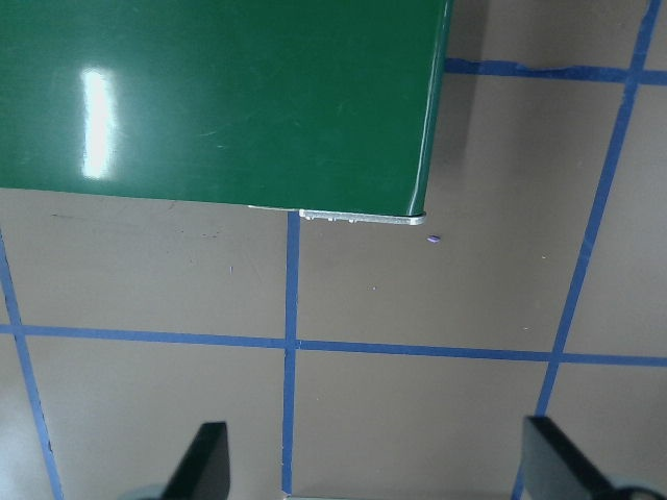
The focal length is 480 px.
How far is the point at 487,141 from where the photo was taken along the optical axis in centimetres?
35.8

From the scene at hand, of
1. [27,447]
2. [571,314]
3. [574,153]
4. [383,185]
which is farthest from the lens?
[27,447]

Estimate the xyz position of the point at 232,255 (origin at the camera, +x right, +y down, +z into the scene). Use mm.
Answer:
(-87, 5, 398)

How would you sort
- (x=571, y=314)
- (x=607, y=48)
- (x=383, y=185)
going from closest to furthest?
(x=383, y=185), (x=607, y=48), (x=571, y=314)

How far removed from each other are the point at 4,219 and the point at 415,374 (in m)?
0.371

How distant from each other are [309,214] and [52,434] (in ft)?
1.239

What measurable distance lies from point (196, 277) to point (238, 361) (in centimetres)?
9.0

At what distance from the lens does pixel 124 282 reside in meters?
0.409

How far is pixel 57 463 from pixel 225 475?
1.508ft

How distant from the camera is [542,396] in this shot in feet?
1.476

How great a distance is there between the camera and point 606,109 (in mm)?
348

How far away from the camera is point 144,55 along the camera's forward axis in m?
0.274

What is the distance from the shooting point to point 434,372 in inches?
17.36

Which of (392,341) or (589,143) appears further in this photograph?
(392,341)

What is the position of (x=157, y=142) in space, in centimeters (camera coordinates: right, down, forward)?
(-10.8, -6.5, 29.0)

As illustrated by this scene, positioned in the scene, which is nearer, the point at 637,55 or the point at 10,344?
the point at 637,55

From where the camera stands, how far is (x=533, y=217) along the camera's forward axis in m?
0.381

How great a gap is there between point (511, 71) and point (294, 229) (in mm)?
197

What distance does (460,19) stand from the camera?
1.070ft

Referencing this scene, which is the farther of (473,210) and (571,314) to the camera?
(571,314)

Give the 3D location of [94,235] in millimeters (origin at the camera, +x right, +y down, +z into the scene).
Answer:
(-198, -11, 392)

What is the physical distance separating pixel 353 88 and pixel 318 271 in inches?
6.64

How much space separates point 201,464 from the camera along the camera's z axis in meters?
0.119
